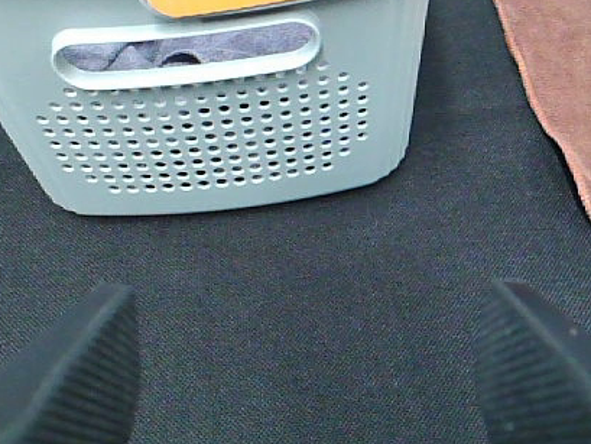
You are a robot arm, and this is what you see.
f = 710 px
The spot at (x=486, y=33) vs the spot at (x=145, y=399): is the first one nearer the camera? Write 1 for yes and 0 for no.
Answer:
0
Let me know how far beyond the spot at (x=324, y=210) the spot at (x=437, y=28) sits along the viewing direction.
Answer:
Looks like 85 millimetres.
How far is the spot at (x=148, y=80) from where the picture was taken?
Answer:
Maybe 329 millimetres.
What's the distance to the grey basket at (x=234, y=122) from the camera position?
Answer:
Around 365 millimetres.
As seen in the photo, which lies farther from the camera: the spot at (x=74, y=7) or the spot at (x=341, y=391)?
Answer:
The spot at (x=341, y=391) is further.
distance the spot at (x=145, y=399) and the grey basket at (x=234, y=122)
Answer:
About 148 millimetres.
